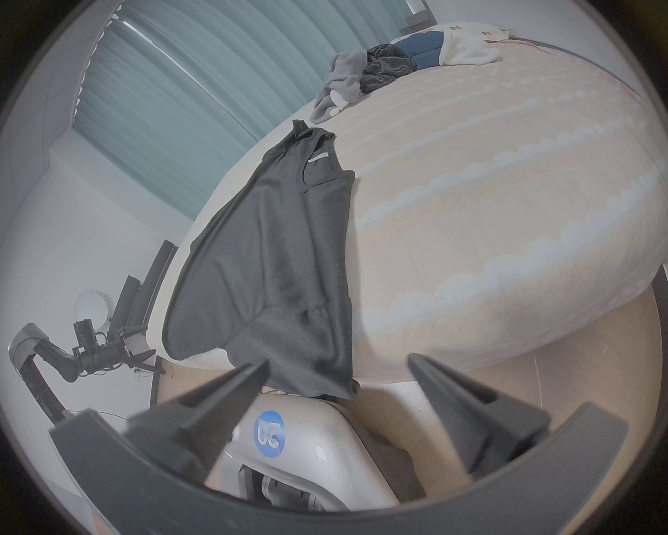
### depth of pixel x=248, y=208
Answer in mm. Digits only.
324

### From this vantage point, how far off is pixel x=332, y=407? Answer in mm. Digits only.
275

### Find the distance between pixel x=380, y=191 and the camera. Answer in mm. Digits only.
148

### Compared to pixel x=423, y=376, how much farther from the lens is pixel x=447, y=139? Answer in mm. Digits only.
54

